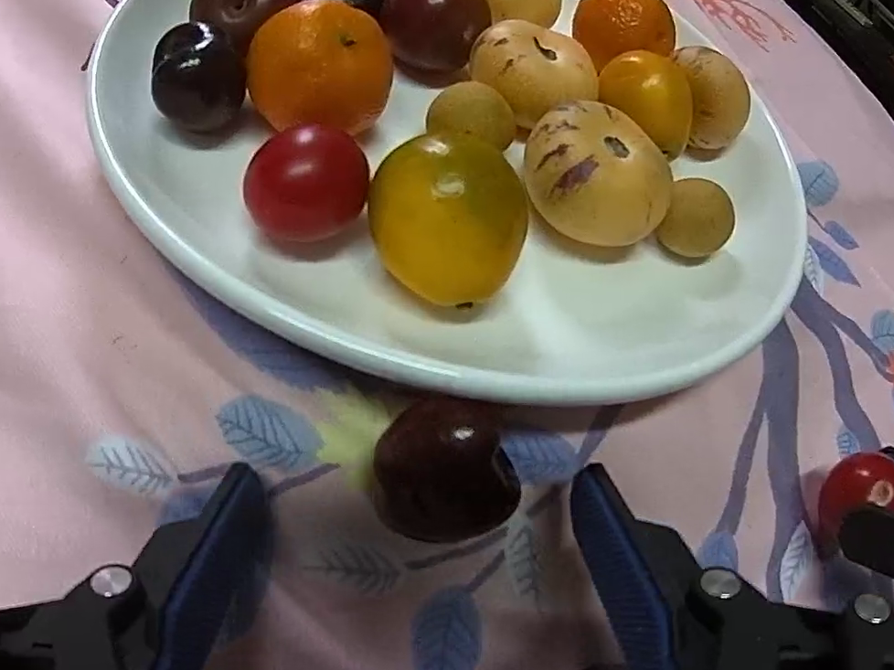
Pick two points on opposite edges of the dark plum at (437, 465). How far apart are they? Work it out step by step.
Actual span ≈ 3.1 cm
Edges: (416, 400), (462, 540)
Span in pixels = √((462 − 416)² + (540 − 400)²) = 147 px
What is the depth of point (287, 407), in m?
0.130
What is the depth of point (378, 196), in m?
0.126
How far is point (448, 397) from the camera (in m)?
0.115
